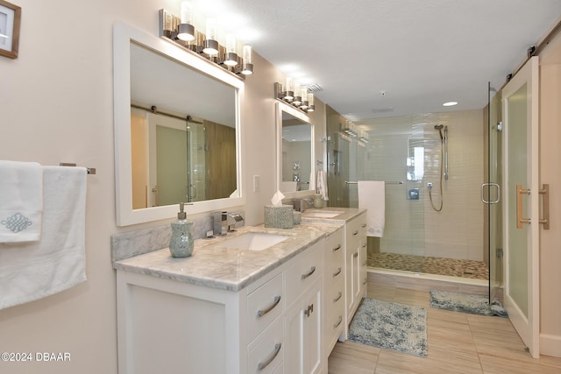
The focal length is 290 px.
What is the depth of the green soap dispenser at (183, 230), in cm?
117.2
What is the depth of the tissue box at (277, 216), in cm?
189.3
